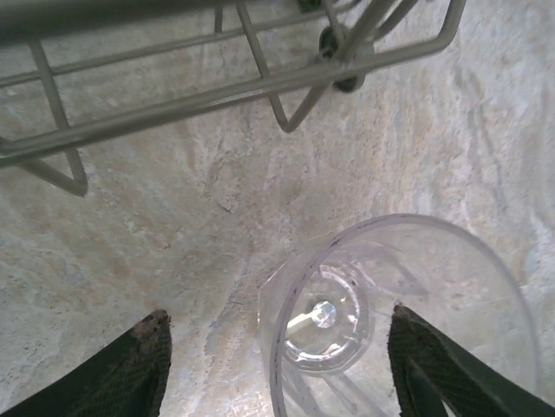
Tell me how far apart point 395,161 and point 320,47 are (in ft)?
0.26

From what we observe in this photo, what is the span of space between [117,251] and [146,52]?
4.15 inches

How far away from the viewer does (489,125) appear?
0.728 ft

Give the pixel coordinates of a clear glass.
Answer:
(334, 326)

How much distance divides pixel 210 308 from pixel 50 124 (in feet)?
0.39

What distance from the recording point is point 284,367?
171mm

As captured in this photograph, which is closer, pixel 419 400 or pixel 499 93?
pixel 419 400

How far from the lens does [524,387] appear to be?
0.20m

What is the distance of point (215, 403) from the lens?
0.533 feet

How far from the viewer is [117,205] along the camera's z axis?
0.545ft

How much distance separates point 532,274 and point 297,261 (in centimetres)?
15.4

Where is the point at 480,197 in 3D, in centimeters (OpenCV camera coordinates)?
(12.9, -0.8, 21.2)

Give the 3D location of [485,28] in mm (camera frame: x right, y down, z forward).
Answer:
(144, -126, 233)

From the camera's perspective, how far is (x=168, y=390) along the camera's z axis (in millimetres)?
159

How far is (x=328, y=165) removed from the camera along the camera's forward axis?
19.3 centimetres

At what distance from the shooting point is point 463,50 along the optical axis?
0.23m

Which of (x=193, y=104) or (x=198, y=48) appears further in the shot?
(x=198, y=48)
